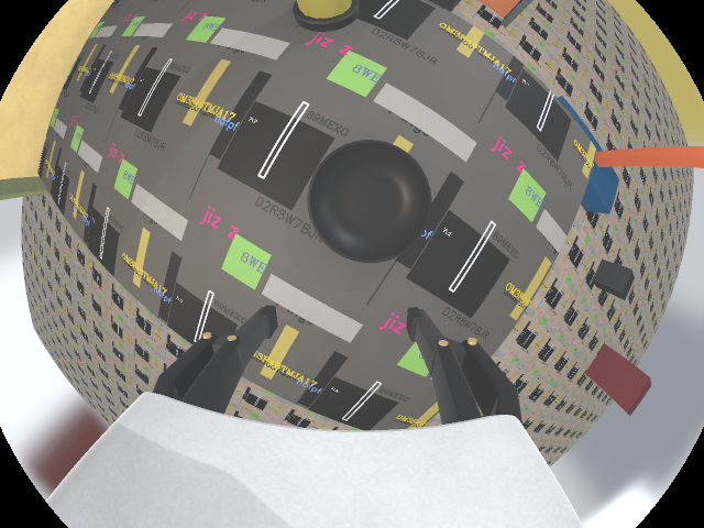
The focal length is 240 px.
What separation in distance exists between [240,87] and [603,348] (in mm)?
2886

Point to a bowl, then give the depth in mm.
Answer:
[369, 201], 266 mm

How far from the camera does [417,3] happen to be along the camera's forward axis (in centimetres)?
19.4

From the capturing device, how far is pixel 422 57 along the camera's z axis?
0.222 metres

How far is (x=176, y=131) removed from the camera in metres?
0.243

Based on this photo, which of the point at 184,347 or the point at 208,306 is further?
the point at 184,347

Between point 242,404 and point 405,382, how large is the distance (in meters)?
1.526

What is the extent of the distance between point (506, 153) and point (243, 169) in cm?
33.9

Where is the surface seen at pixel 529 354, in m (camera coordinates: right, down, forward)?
(1.209, 0.617, 1.250)

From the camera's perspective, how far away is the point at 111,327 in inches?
48.92

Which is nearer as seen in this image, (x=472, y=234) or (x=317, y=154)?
(x=317, y=154)

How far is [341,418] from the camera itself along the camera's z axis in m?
0.353

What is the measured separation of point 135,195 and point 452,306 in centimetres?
50.7

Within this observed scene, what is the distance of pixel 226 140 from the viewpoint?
0.250 metres

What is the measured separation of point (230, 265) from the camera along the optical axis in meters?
0.289

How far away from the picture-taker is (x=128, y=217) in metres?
0.271

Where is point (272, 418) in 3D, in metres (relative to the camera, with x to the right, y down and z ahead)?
(-0.552, 1.069, 1.370)
